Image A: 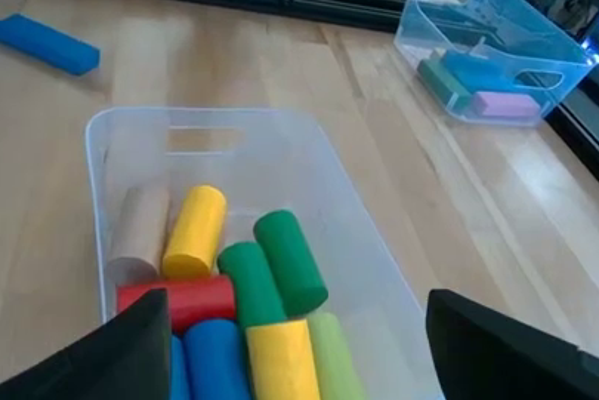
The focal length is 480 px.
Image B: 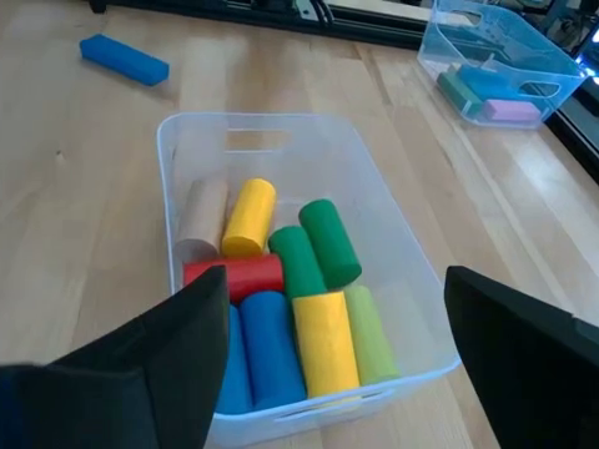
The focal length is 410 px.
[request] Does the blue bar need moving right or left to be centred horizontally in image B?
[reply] Right.
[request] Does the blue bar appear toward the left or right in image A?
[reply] Left.
